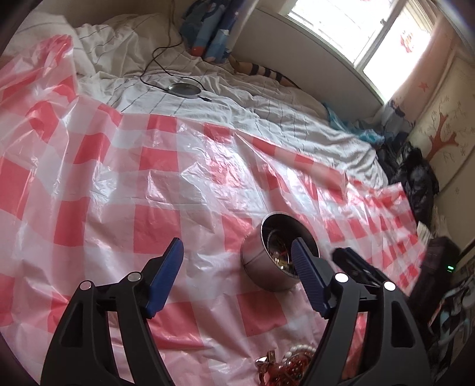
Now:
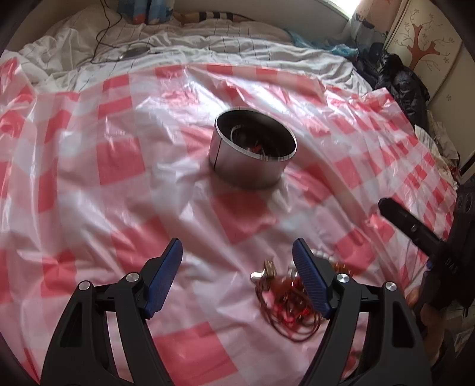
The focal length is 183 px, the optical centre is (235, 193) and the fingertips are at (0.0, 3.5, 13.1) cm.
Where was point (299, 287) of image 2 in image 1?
[290, 372]
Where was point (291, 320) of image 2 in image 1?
out of view
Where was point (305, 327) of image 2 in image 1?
out of view
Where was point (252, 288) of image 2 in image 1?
[255, 370]
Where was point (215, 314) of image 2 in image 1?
out of view
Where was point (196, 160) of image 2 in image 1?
[231, 253]
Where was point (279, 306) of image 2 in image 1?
[271, 384]
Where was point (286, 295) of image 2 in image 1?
[279, 377]
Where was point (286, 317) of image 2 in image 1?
out of view
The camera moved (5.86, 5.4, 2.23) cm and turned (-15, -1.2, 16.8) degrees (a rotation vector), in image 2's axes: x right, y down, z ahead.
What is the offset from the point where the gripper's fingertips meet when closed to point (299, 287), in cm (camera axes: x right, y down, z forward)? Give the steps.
Match in image 1: (290, 372)
Lens distortion: too large to triangulate
Estimated depth ≈ 15.1 cm
Right of the camera ≈ 6.1 cm
Down from the camera ≈ 9.0 cm
Offset = (right, down, depth) − fingertips = (6.1, 9.0, 15.1) − (0.0, 3.5, 13.1) = (6.1, 5.5, 2.0) cm
If I closed now, would that point be between the fingertips? no
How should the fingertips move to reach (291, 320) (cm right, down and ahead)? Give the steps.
Match in image 1: out of view, so can't triangulate
Estimated depth ≈ 13.3 cm
Right of the camera ≈ 5.2 cm
Down from the camera ≈ 11.6 cm
Offset = (right, down, depth) − fingertips = (5.2, 11.6, 13.3) − (0.0, 3.5, 13.1) = (5.2, 8.1, 0.2) cm
If I closed now, would that point be between the fingertips? no
